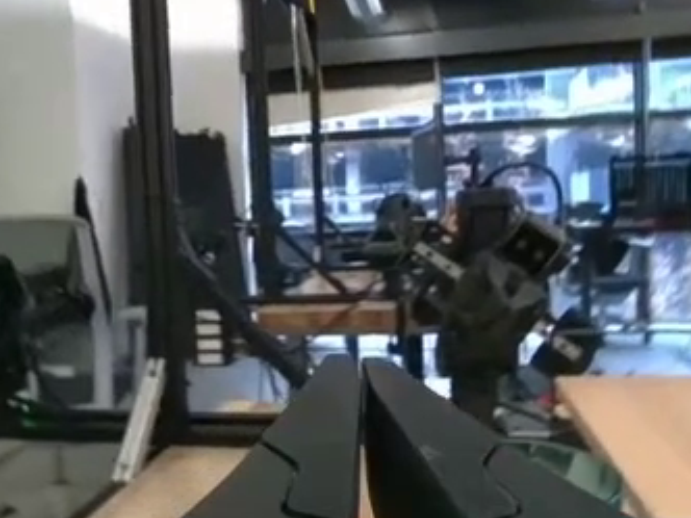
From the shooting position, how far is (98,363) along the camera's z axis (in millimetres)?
2132

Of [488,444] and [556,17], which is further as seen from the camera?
[556,17]

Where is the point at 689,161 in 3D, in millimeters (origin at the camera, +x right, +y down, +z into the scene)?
(1954, -556, 3970)

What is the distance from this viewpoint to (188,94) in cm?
363.1

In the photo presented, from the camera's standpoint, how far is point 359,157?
14.460 feet

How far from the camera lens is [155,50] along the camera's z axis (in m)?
0.75

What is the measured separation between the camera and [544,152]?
13.885ft

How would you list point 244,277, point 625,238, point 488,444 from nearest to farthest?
point 488,444
point 244,277
point 625,238

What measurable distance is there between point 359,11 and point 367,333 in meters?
2.90

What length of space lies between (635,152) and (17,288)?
4002mm

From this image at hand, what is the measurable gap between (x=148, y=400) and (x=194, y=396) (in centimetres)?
16.7

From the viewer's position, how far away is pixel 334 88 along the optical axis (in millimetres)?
4448

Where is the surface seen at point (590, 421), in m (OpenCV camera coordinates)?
(0.143, 0.095, 0.404)

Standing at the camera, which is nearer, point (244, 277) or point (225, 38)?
point (244, 277)

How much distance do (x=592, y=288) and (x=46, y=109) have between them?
130.62 inches

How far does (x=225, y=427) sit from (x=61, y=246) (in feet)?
4.42

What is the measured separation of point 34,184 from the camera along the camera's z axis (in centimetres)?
370.0

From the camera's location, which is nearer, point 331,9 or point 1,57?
point 1,57

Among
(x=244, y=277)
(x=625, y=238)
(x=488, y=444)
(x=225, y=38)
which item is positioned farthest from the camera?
(x=625, y=238)

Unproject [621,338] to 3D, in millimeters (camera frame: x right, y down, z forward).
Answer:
(1636, 473, 4127)

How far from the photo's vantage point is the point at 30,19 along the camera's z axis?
369.8 cm

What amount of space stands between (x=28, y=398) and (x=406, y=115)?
3749 mm

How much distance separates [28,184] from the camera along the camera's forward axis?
3.71 metres
